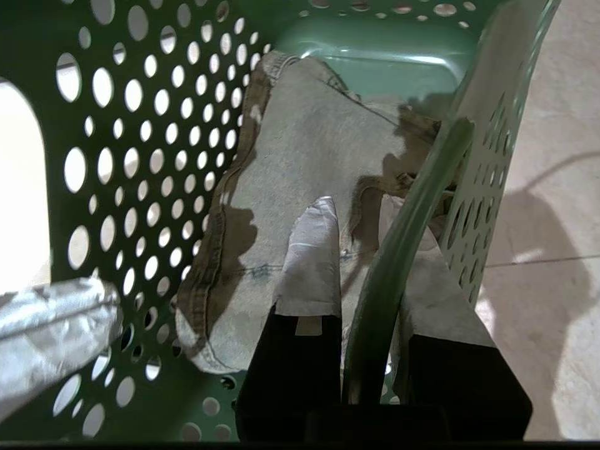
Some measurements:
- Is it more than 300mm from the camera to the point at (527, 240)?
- Yes
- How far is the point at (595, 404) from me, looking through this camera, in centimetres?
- Approx. 54.0cm
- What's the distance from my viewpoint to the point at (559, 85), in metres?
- Approx. 0.546m
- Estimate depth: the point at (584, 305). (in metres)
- Approx. 0.542m
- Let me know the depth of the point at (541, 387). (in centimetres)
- Approx. 55.5cm
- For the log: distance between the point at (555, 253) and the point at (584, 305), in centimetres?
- Approx. 8.4cm
